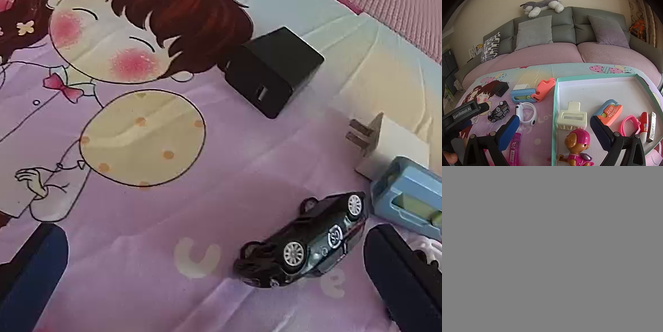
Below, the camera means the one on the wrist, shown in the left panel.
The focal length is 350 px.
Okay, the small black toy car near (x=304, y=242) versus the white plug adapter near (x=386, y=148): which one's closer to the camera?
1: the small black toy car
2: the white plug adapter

1

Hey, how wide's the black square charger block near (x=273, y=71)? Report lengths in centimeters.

4 cm.

